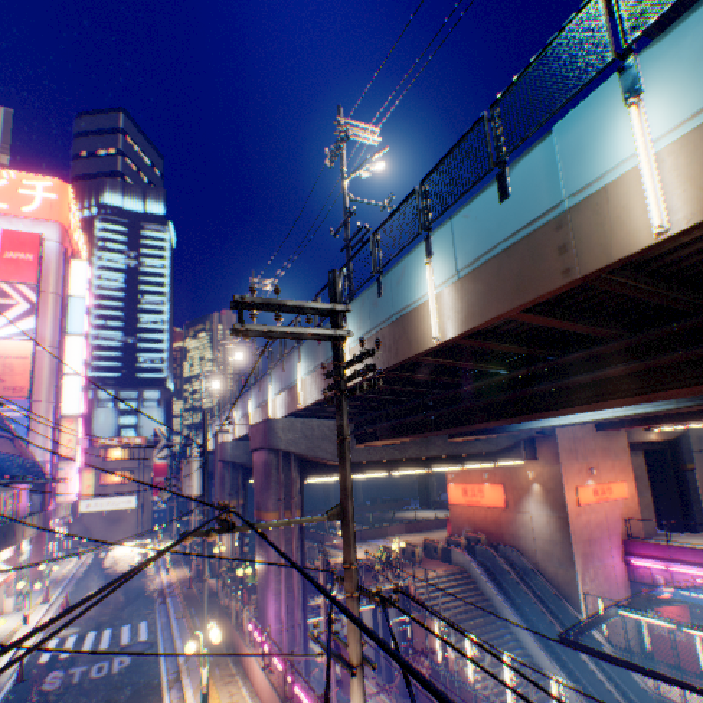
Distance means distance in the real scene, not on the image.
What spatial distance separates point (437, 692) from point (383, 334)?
36.0 ft

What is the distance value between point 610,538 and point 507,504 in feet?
21.0

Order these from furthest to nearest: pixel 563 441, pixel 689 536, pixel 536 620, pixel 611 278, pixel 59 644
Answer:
pixel 689 536, pixel 563 441, pixel 536 620, pixel 59 644, pixel 611 278

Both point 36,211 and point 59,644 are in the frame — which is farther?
point 36,211

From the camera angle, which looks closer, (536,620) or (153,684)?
(153,684)

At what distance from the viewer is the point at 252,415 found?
2790cm

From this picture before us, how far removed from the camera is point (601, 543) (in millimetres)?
26381

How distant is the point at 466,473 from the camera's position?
114 ft

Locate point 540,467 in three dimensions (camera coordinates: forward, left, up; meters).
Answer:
(27.96, -12.03, -7.34)

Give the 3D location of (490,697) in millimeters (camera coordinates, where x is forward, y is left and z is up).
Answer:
(18927, -6064, -14999)

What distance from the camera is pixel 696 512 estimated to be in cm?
3195

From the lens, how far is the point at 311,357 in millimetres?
17939

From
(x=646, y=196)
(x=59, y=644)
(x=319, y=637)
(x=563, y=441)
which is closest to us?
(x=646, y=196)

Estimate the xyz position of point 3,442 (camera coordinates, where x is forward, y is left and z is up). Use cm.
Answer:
(3292, 2347, -631)

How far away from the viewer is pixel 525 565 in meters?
28.1

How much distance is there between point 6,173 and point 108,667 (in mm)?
39690

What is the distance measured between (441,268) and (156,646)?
67.9ft

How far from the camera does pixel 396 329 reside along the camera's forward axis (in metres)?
11.8

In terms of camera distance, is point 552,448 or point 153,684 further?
point 552,448

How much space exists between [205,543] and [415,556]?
48.1 feet

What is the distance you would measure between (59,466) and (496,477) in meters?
34.2

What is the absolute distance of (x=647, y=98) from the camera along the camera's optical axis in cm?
580

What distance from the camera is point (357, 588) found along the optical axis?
257 inches
